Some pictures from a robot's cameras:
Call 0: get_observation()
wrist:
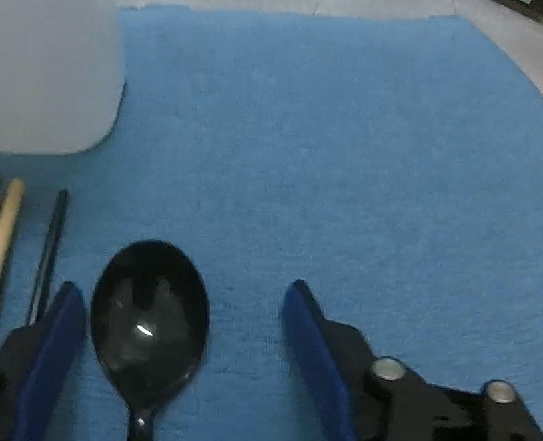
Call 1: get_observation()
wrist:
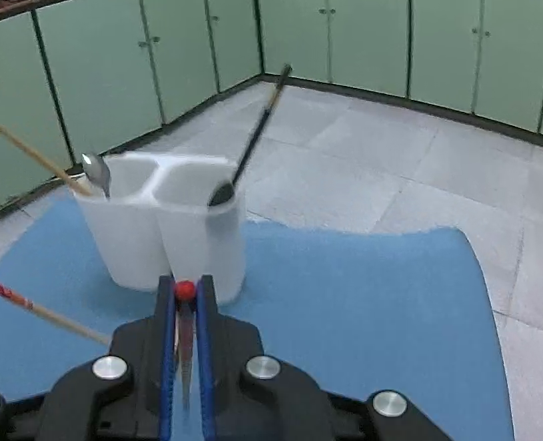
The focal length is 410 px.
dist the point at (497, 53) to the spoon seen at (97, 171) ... 187 cm
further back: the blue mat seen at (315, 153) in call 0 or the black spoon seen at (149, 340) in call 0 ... The blue mat
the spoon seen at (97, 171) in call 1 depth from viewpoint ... 36 cm
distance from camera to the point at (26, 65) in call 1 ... 122 cm
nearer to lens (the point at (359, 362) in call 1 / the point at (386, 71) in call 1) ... The point at (359, 362) in call 1
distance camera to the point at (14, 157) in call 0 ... 15 cm
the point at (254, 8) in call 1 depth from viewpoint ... 218 cm
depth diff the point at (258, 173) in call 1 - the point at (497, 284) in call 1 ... 51 cm
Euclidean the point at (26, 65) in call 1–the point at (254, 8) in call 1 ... 143 cm
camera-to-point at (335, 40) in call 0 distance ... 22 cm
